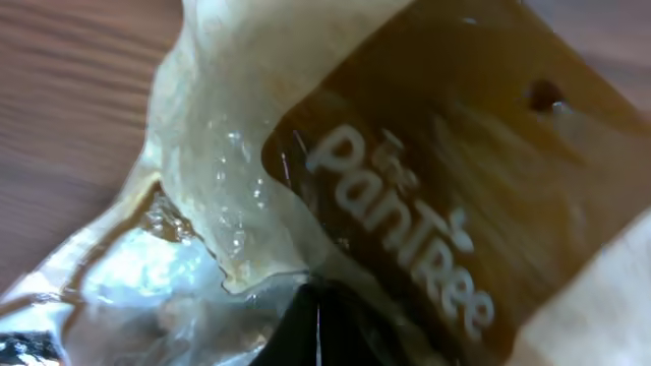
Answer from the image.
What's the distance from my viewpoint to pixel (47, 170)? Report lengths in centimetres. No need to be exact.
roughly 12 centimetres
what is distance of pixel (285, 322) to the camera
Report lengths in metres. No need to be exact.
roughly 0.07 metres
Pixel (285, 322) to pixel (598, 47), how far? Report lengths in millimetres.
roughly 95 millimetres
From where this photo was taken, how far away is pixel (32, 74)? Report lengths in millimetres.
roughly 110 millimetres
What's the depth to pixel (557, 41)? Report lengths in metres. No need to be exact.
roughly 0.08 metres
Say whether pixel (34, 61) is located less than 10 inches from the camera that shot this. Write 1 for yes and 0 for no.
1
